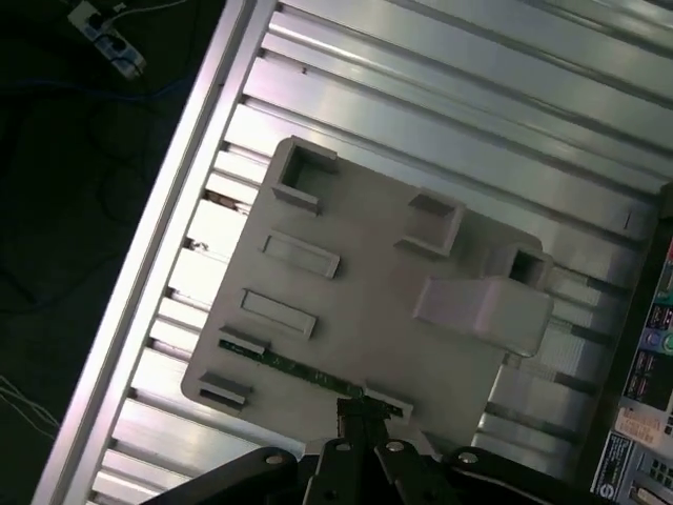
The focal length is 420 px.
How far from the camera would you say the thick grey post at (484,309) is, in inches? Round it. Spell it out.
seven inches
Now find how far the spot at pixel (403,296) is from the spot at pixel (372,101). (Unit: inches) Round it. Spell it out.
six inches
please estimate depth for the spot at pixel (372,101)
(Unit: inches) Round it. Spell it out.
thirteen inches
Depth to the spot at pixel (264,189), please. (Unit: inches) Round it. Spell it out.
twelve inches
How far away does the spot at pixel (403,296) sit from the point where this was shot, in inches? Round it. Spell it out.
twelve inches
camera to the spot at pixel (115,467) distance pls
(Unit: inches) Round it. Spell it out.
twelve inches
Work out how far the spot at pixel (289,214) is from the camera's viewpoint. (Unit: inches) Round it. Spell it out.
twelve inches
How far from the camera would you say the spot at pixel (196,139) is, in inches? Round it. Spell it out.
thirteen inches
